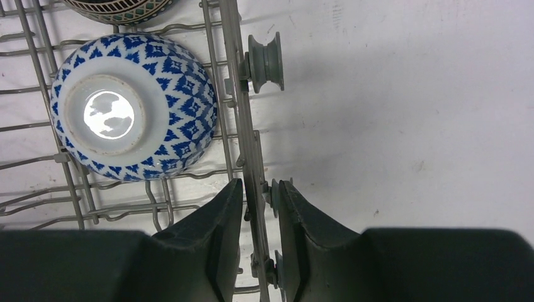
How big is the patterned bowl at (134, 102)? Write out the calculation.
Actual size: about 9.7 cm
Edges: (134, 33), (134, 180)
Apparent size = 180 - 33 = 147 px
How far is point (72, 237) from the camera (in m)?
0.033
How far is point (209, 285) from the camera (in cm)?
6.1
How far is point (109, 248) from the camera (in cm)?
3.2
